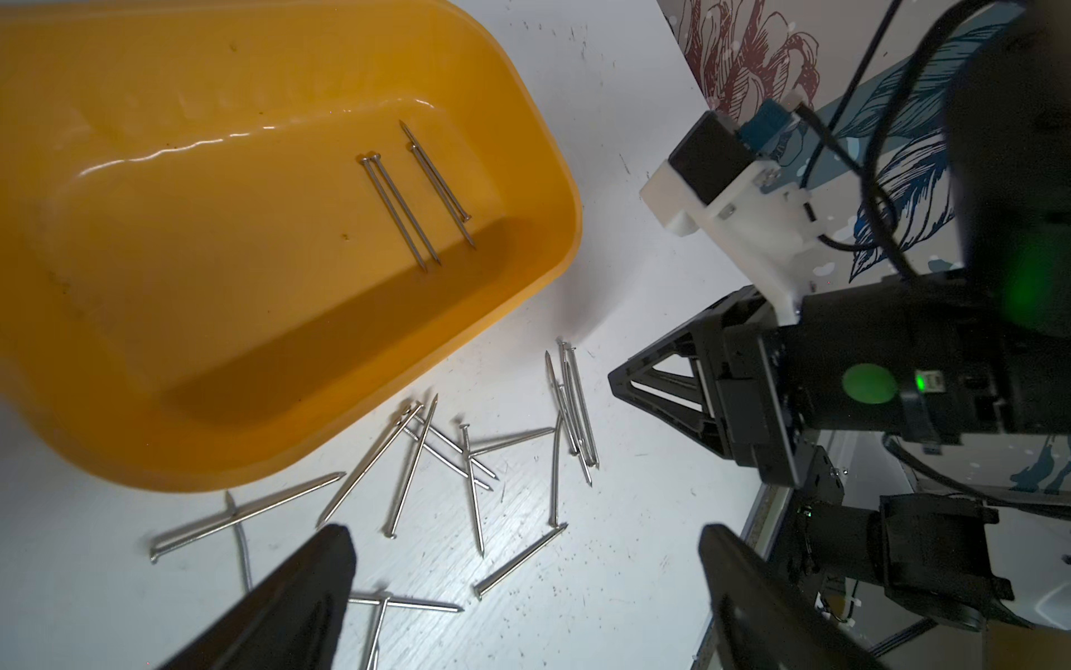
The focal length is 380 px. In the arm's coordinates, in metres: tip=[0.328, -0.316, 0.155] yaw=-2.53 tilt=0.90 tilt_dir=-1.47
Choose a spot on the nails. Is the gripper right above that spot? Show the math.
Nails: at (414, 463)
Spot straight below the gripper: (399, 490)
Error right in the picture ≈ 0.006 m
Error up in the picture ≈ 0.013 m
Picture right, in the arm's axes = (cos(yaw), sin(yaw)) = (cos(-2.53), sin(-2.53)) = (-0.819, -0.574)
Picture up, in the arm's axes = (-sin(yaw), cos(yaw)) = (0.574, -0.819)
Move = error right × picture right + error up × picture up = 0.006 × (-0.819, -0.574) + 0.013 × (0.574, -0.819) = (0.003, -0.014) m
Target = tip + move = (0.328, -0.316) + (0.003, -0.014) = (0.331, -0.330) m
Distance to move = √(0.003² + (-0.014)²) = 0.014 m
Lined up (within 0.02 m)? 0.014 < 0.02, so yes
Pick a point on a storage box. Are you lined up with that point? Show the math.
Storage box: at (174, 301)
Spot straight below the gripper: (399, 490)
Error right in the picture ≈ -0.110 m
Error up in the picture ≈ 0.082 m
Picture right, in the arm's axes = (cos(yaw), sin(yaw)) = (cos(-2.53), sin(-2.53)) = (-0.819, -0.574)
Picture up, in the arm's axes = (-sin(yaw), cos(yaw)) = (0.574, -0.819)
Move = error right × picture right + error up × picture up = -0.110 × (-0.819, -0.574) + 0.082 × (0.574, -0.819) = (0.137, -0.004) m
Target = tip + move = (0.328, -0.316) + (0.137, -0.004) = (0.465, -0.320) m
Distance to move = √(0.137² + (-0.004)²) = 0.137 m
Lined up (within 0.02 m)? 0.137 ≥ 0.02, so no
